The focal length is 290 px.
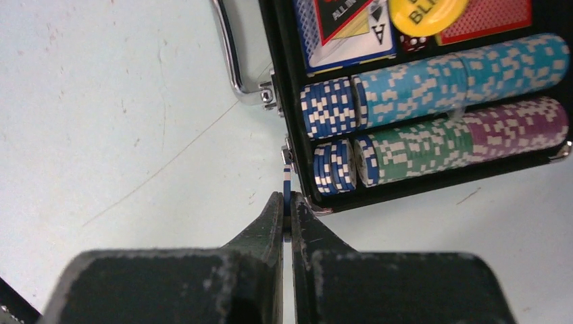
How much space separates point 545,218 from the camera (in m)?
0.27

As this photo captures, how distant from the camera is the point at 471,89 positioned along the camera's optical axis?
0.19m

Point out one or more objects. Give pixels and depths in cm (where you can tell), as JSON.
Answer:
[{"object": "card deck", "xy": [338, 28], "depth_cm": 19.1}, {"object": "blue-and-white chip", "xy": [287, 182]}, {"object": "yellow disc", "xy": [421, 12]}, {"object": "red die", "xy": [413, 42], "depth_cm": 20.4}]

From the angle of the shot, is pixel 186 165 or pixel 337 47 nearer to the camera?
pixel 337 47

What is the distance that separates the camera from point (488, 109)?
0.686 feet

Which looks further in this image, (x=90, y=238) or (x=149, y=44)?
(x=90, y=238)

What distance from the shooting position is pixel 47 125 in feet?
0.78

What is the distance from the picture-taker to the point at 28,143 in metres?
0.24

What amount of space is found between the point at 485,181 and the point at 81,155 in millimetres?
352

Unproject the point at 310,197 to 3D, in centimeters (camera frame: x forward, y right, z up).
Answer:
(21.7, 1.6, -2.6)

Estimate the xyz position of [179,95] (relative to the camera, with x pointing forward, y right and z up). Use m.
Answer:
(0.234, -0.088, 0.055)

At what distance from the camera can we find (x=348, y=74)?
0.21 meters

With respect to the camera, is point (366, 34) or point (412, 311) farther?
point (366, 34)

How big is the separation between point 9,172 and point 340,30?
0.29 meters

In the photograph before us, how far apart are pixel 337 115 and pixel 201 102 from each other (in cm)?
11.3

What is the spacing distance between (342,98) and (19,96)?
10.00 inches

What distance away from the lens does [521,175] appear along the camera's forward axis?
10.14 inches

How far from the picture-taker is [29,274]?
265 mm
